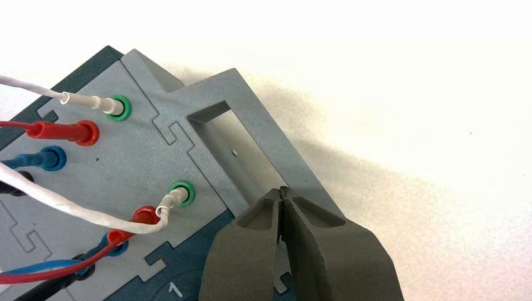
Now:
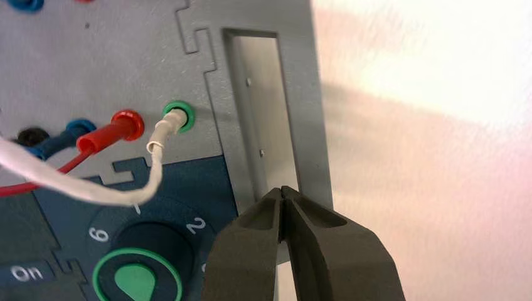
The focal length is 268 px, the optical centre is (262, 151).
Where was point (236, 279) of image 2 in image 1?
on the gripper
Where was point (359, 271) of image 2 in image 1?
on the gripper
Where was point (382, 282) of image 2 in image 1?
on the gripper
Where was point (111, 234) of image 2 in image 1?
out of view
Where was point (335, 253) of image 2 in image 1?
on the gripper
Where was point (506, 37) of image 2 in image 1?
[430, 223]
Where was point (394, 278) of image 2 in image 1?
on the gripper
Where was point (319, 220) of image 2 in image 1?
on the gripper
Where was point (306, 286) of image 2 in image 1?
on the gripper
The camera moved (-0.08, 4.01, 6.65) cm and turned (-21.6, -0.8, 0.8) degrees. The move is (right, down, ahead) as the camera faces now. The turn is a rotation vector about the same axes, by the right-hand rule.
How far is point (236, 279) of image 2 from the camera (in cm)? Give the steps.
In image 1: it moves with the camera, so can't triangulate
Depth ~ 6.9 cm
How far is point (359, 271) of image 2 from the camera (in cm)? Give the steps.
In image 1: it moves with the camera, so can't triangulate
Depth ~ 7.0 cm
